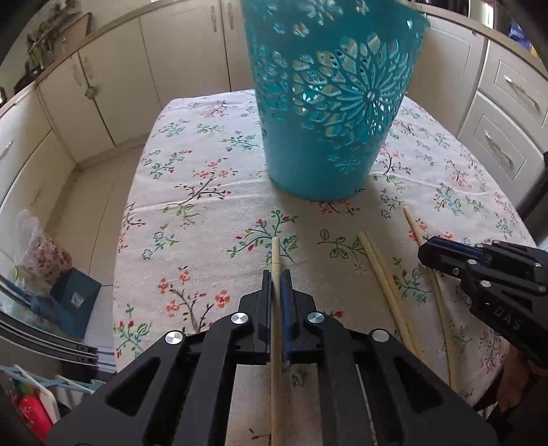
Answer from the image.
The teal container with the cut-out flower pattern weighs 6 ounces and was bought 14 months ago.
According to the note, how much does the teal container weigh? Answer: 6 ounces
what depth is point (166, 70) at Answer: 28.0 inches
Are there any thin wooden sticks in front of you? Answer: Yes, there are thin wooden sticks lying on the floral cloth.
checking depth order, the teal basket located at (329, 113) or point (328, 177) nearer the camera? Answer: The teal basket located at (329, 113)
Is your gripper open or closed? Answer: Nearly closed
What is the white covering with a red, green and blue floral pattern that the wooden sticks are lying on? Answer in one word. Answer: Tablecloth
